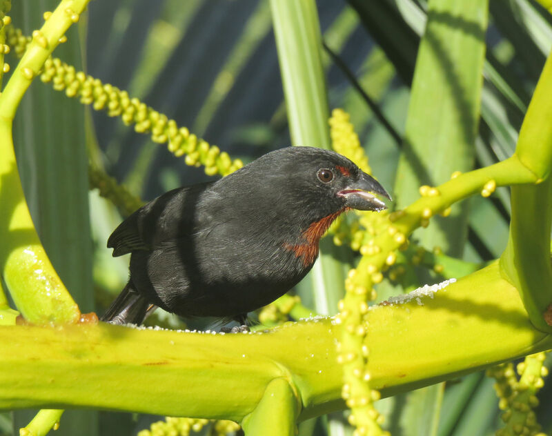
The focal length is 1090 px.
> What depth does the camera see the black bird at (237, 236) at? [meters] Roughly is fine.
approximately 0.37 m
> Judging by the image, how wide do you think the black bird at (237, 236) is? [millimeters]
approximately 45 mm
